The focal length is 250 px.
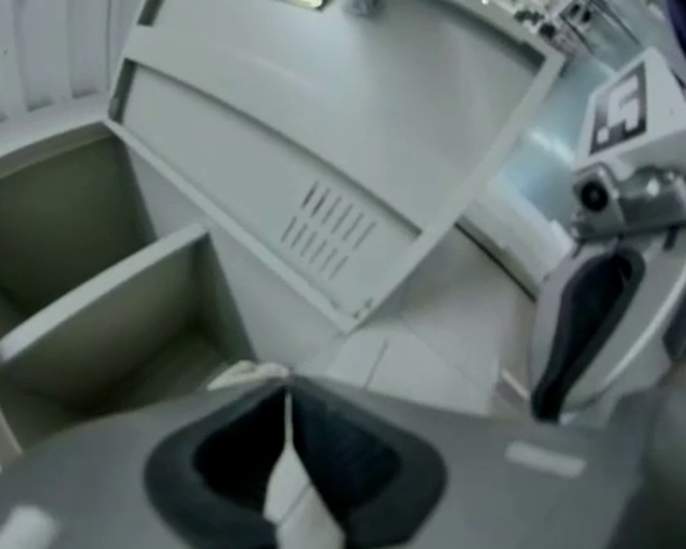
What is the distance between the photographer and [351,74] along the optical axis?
6.29 inches

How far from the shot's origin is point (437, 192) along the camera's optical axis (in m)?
0.17

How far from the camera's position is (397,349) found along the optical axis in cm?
20.9

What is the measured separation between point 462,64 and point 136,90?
368 millimetres

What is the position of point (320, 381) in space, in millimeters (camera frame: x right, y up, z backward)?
(-9, -47, -105)

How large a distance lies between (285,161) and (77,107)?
52.45 inches

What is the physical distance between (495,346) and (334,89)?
0.32 m

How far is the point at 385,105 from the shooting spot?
16.3 cm

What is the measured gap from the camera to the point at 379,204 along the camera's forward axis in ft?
0.64

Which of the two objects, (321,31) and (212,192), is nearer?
(321,31)

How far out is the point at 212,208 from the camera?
0.732 feet

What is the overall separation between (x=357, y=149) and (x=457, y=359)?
214 millimetres

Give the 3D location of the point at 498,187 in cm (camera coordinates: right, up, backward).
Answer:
(46.1, 23.9, -66.7)

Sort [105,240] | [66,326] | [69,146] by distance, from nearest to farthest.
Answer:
1. [66,326]
2. [69,146]
3. [105,240]

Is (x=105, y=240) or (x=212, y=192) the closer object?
(x=212, y=192)

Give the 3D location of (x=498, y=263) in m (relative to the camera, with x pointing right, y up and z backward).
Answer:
(0.292, 0.018, -0.445)

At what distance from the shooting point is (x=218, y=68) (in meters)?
0.17

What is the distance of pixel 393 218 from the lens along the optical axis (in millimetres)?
195

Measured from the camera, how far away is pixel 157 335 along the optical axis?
304 millimetres

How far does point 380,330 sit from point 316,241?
0.310 ft

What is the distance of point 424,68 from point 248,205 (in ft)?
0.63

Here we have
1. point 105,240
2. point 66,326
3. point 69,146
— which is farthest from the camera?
point 105,240
